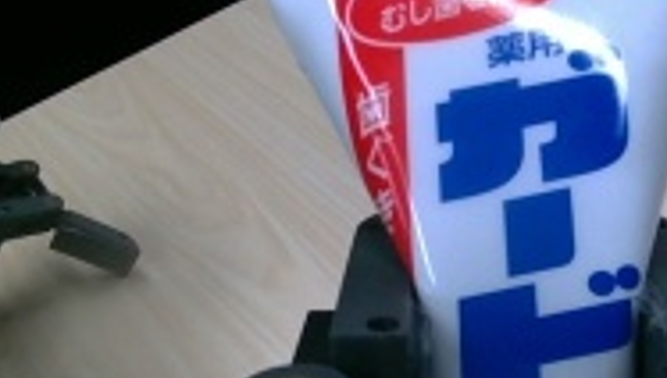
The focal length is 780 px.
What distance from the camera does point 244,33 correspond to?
601 mm

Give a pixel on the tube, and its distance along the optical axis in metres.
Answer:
(526, 240), 0.079 metres

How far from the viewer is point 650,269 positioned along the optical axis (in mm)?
83

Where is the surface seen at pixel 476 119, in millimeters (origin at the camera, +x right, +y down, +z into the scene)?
(15, -7, 77)

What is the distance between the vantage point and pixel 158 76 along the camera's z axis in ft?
1.909

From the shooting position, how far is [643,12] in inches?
2.91

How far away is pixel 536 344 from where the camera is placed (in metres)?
0.081

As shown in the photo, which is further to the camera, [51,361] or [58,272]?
[58,272]

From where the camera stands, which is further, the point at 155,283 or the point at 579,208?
the point at 155,283

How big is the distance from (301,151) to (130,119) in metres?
0.144

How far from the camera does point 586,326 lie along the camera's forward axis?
0.080 meters

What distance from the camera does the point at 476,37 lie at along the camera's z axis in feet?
0.250

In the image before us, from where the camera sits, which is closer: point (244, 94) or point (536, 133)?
point (536, 133)

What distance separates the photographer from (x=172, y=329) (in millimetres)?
378

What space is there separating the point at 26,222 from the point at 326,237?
0.462ft

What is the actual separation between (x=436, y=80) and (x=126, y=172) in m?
0.438

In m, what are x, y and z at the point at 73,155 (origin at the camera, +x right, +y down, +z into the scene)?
(-0.165, -0.021, 0.528)
